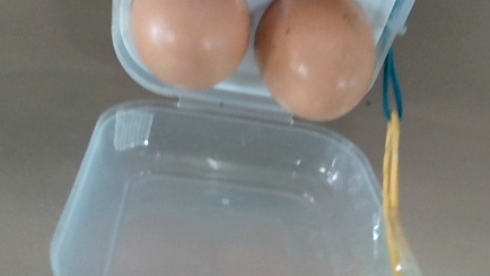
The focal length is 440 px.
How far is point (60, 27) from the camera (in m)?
0.19
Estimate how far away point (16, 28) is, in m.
0.19
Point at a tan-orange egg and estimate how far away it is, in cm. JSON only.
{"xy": [191, 14], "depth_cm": 14.6}
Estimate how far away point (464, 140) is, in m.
0.24
